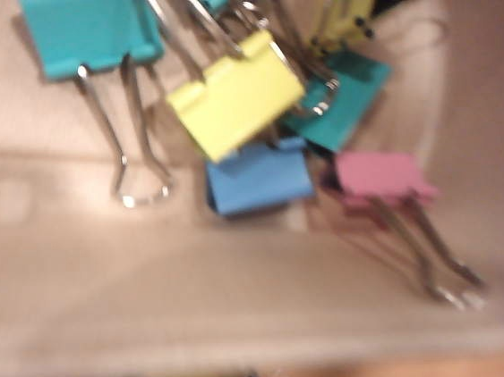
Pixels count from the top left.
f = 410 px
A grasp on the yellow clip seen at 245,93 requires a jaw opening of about 1.7cm.
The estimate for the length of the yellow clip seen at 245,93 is 2.7cm.
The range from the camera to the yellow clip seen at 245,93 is 8.9cm.
